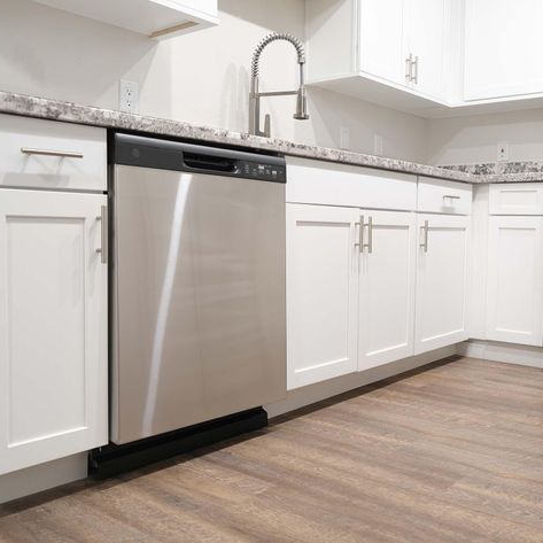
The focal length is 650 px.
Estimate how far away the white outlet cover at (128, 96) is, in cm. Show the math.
Edge pixels: (129, 80), (128, 112)
Actual size ≈ 11.1 cm
Size in the image = √((129 − 128)² + (112 − 80)²) = 32 px
Depth = focal length × actual size / size in the image = 650 × 11.1 / 32 = 225.5 cm
